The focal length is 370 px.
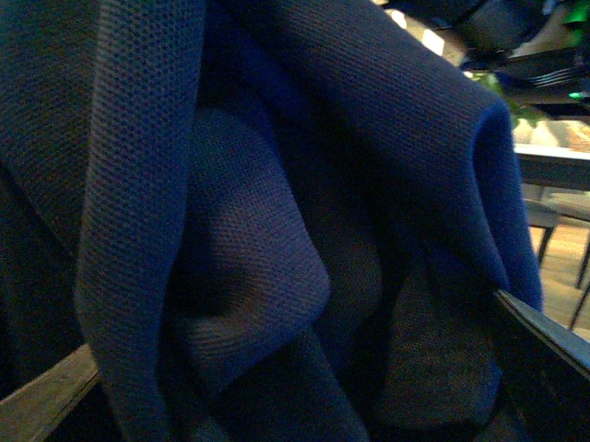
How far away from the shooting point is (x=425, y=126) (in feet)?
0.234

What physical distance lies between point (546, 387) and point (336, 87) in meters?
0.076

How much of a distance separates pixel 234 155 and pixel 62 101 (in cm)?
3.3

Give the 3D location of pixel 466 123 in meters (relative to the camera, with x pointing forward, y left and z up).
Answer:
(0.070, -0.033, 0.020)

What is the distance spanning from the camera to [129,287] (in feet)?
0.202

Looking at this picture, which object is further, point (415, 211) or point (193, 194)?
point (415, 211)

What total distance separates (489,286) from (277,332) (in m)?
0.061

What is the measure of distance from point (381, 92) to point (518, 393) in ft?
0.249

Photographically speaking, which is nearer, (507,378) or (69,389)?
(69,389)

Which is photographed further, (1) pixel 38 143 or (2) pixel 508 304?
(2) pixel 508 304

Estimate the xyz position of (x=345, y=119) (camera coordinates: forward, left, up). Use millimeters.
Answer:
(78, -11, 23)

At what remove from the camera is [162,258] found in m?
0.062

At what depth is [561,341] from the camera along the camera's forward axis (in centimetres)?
7.4

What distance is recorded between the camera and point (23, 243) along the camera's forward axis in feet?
0.271

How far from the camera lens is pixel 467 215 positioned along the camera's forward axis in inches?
3.20

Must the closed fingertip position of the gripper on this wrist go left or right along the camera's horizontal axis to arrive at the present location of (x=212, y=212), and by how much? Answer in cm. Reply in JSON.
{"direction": "left", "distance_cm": 2.5}

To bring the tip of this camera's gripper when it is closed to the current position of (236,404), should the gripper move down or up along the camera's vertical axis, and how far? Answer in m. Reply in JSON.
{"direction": "down", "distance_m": 0.020}

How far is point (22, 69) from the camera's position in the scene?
0.217 ft

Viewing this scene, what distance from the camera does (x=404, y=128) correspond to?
7.3 cm

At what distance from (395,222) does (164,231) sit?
0.209ft

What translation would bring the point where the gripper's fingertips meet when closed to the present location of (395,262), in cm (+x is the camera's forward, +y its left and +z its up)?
(0.3, -1.9, 0.8)

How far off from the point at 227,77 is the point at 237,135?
0.014 metres

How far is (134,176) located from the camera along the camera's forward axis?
0.192ft

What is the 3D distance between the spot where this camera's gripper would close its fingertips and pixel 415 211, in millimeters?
32

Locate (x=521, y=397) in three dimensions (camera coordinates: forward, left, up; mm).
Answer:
(84, -53, -40)
